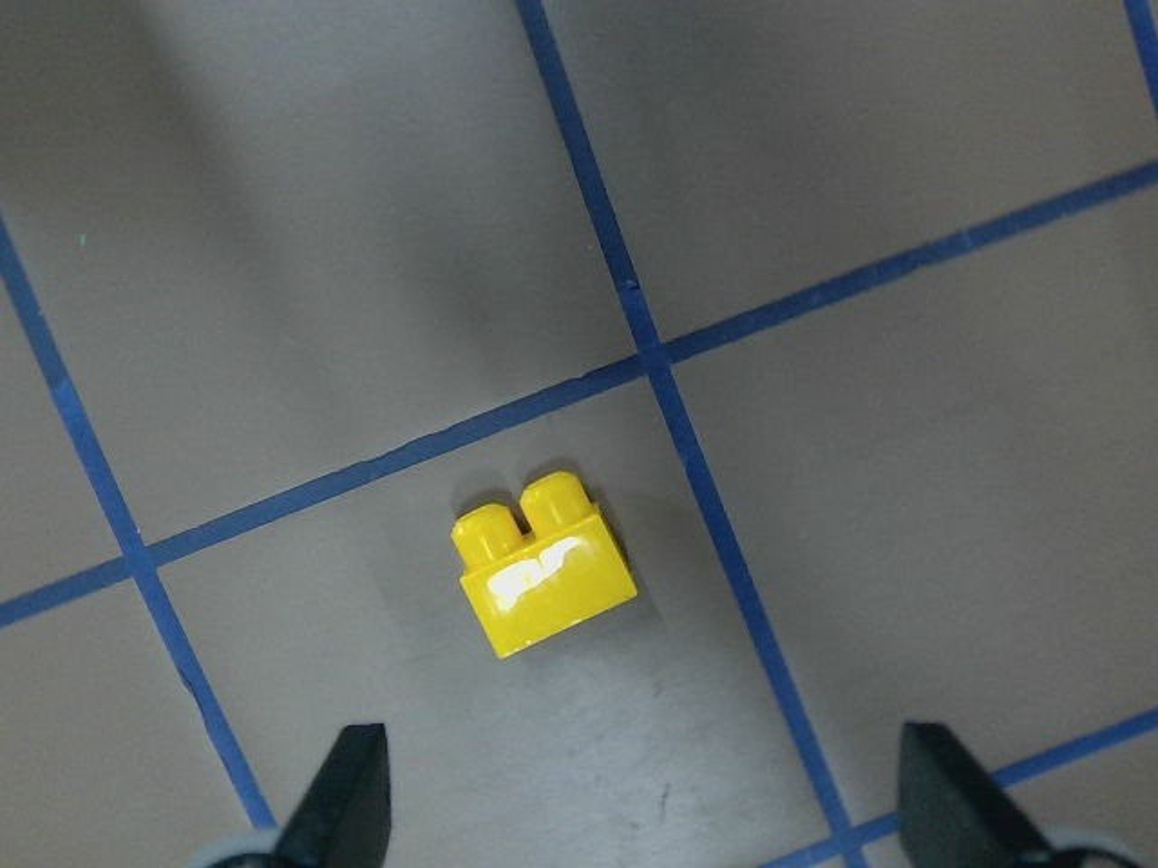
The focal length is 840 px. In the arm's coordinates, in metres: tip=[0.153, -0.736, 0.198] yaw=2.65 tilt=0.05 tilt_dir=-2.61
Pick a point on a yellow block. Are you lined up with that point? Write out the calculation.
Yellow block: pixel (536, 583)
Going straight down, the gripper lands at: (606, 551)
Offset right in the image ~ -0.028 m
Offset up in the image ~ -0.013 m
Image right, in the arm's axes = (cos(yaw), sin(yaw)) = (cos(2.65), sin(2.65)) = (-0.882, 0.472)
Image up, in the arm's axes = (-sin(yaw), cos(yaw)) = (-0.472, -0.882)
Move = offset right * image right + offset up * image up = -0.028 * (-0.882, 0.472) + (-0.013) * (-0.472, -0.882) = (0.031, -0.002) m
New position = tip + move = (0.153, -0.736) + (0.031, -0.002) = (0.184, -0.738) m
Length of the move = sqrt(0.031**2 + (-0.002)**2) = 0.031 m
Lined up (within 0.02 m)? 0.031 >= 0.02, so no
